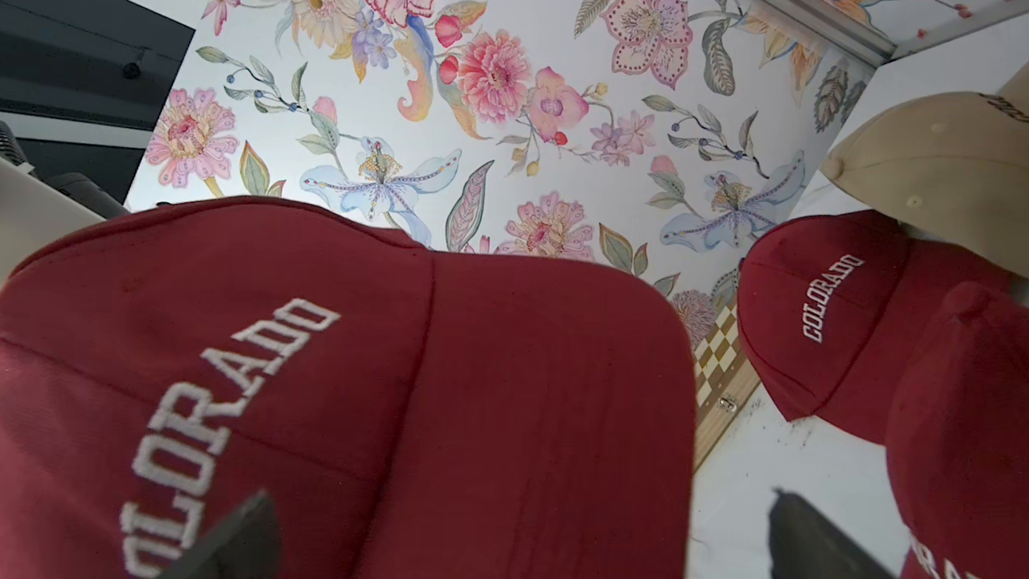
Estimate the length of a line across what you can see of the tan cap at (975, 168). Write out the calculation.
Physical span ≈ 11.0 cm
Opposite edges: (944, 238), (1007, 100)
Span in pixels = √((1007 - 944)² + (238 - 100)²) = 152 px
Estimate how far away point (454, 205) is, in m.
0.81
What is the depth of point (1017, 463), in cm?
19.5
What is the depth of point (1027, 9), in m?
0.49
